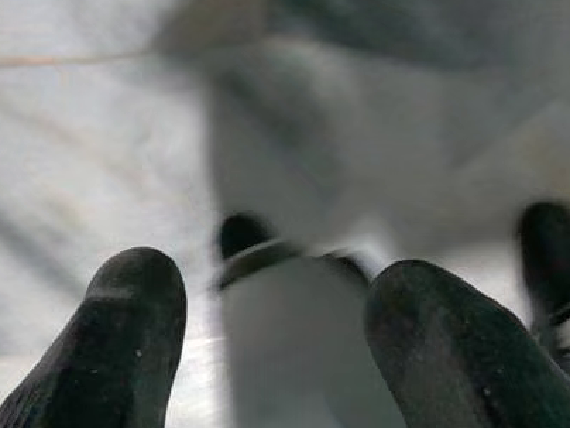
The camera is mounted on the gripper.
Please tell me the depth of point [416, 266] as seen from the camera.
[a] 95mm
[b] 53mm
[a]

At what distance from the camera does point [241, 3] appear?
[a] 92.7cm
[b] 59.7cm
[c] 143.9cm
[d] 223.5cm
[b]

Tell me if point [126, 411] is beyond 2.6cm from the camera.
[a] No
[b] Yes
[b]

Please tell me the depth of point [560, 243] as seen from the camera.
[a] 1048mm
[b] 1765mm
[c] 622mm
[c]

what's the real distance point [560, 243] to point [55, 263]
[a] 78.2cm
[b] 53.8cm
[b]

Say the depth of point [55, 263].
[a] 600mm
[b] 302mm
[a]

